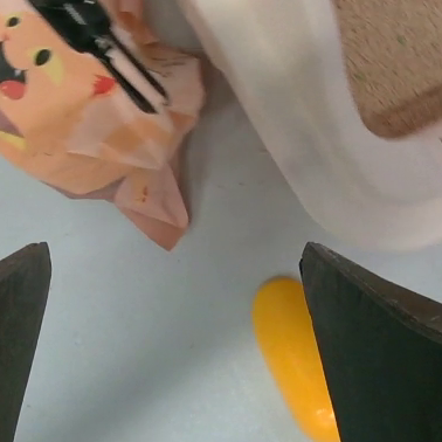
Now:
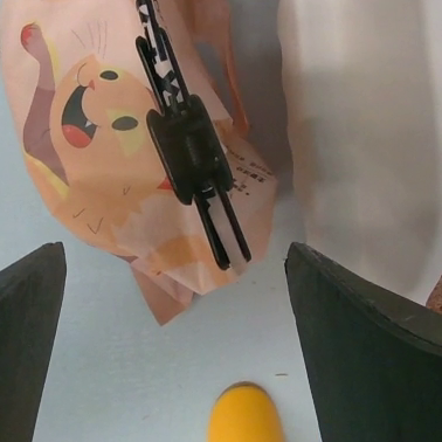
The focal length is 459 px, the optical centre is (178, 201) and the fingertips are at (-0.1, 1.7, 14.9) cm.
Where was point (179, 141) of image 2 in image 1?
[59, 10]
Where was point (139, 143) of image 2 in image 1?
[61, 67]
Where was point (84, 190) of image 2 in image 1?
[36, 132]
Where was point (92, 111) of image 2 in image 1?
[16, 59]
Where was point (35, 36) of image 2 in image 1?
out of view
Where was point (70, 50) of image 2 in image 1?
out of view
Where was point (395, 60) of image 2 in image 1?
out of view
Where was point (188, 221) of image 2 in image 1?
[125, 111]
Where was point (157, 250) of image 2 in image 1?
[106, 143]
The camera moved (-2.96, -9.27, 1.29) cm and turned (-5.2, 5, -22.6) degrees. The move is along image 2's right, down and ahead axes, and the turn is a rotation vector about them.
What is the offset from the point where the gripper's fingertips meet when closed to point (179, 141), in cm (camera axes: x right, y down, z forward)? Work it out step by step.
In image 1: (59, 10)
Lens distortion: small
Without the rotation = (59, 10) rotated by (5.2, -5, 22.6) degrees = (107, -86)
Disparity in y = -86 - 141 = -227 px
Pixels from centre = -86 - 201 = -287 px
Depth = (focal length × move down - pixels from centre × move ahead) / disparity = (459 × (-9.27) - (-287) × 1.29) / (-227) = (-4254.93 - (-370.23)) / (-227) = -3884.7 / (-227) = 17.1 cm
Right of the camera = (x - centre x) × depth / focal length = (179 - 178) × 17.1 / 459 = 0.0 cm
Down from the camera = (y - centre y) × depth / focal length = (141 - 201) × 17.1 / 459 = -2.2 cm
From the fingertips = (right, down, depth) - fingertips = (0.0, -2.2, 17.1) - (-0.1, 1.7, 14.9) = (0.1, -3.9, 2.2) cm
Between the fingers? no
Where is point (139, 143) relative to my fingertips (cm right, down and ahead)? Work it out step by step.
In image 1: (61, 67)
Lens distortion: small
Without the rotation = (61, 67) rotated by (5.2, -5, 22.6) degrees = (86, -27)
Disparity in y = -27 - 143 = -170 px
Pixels from centre = -27 - 201 = -228 px
Depth = (focal length × move down - pixels from centre × move ahead) / disparity = (459 × (-9.27) - (-228) × 1.29) / (-170) = (-4254.93 - (-294.12)) / (-170) = -3960.81 / (-170) = 23.3 cm
Right of the camera = (x - centre x) × depth / focal length = (139 - 178) × 23.3 / 459 = -2.0 cm
Down from the camera = (y - centre y) × depth / focal length = (143 - 201) × 23.3 / 459 = -2.9 cm
From the fingertips = (right, down, depth) - fingertips = (-2.0, -2.9, 23.3) - (-0.1, 1.7, 14.9) = (-1.9, -4.6, 8.4) cm
Between the fingers? no
